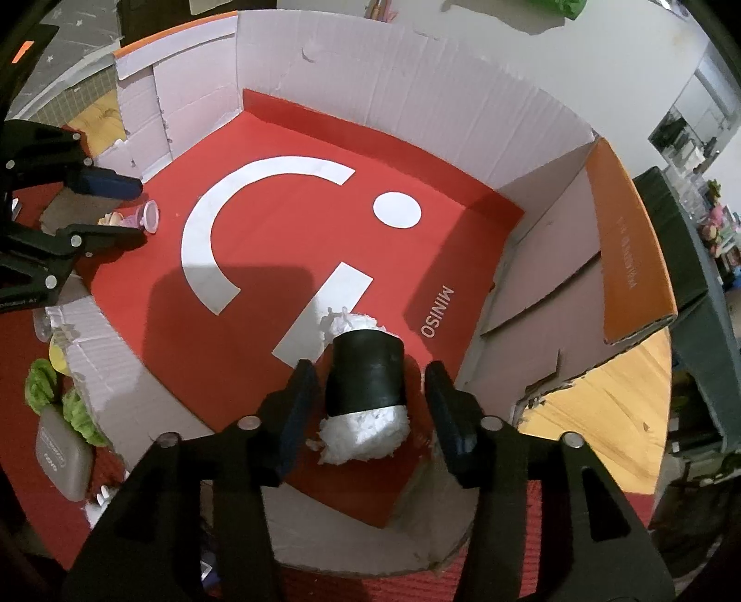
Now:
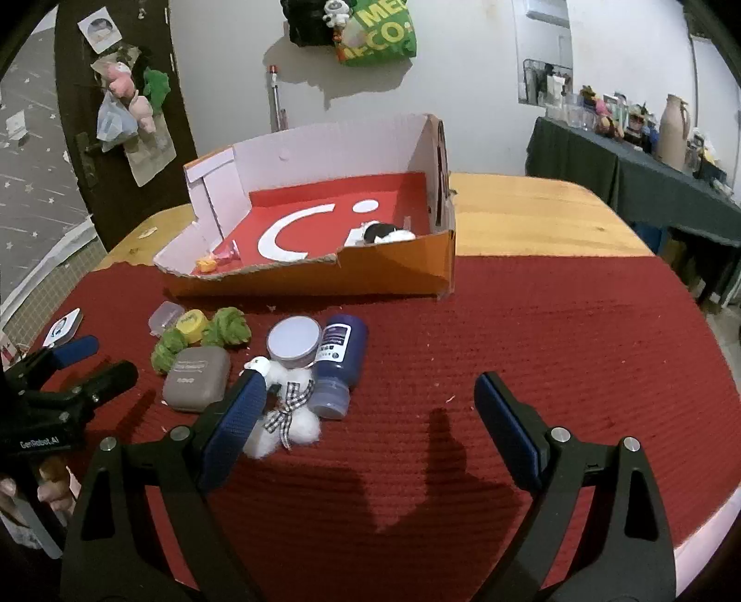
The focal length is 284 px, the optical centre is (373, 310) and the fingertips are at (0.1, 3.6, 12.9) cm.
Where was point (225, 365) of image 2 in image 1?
[84, 471]
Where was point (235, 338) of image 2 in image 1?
[87, 437]
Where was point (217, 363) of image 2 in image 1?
[75, 466]
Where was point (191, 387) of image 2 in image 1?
[58, 478]
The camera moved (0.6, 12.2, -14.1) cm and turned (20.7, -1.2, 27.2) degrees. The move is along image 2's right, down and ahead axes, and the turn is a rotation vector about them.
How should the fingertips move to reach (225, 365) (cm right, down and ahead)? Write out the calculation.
Match in image 1: (84, 471)
Lens distortion: too large to triangulate
Depth by eye ≈ 16.6 cm
Right of the camera ≈ -9.7 cm
Down from the camera ≈ 3.6 cm
Offset = (right, down, depth) − fingertips = (-9.7, 3.6, 16.6) − (0.1, 3.6, 12.9) = (-9.8, 0.0, 3.7) cm
Between the fingers? no
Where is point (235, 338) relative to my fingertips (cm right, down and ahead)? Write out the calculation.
Match in image 1: (87, 437)
Lens distortion: too large to triangulate
Depth by eye ≈ 18.2 cm
Right of the camera ≈ -9.7 cm
Down from the camera ≈ 1.9 cm
Offset = (right, down, depth) − fingertips = (-9.7, 1.9, 18.2) − (0.1, 3.6, 12.9) = (-9.8, -1.7, 5.3) cm
Between the fingers? no
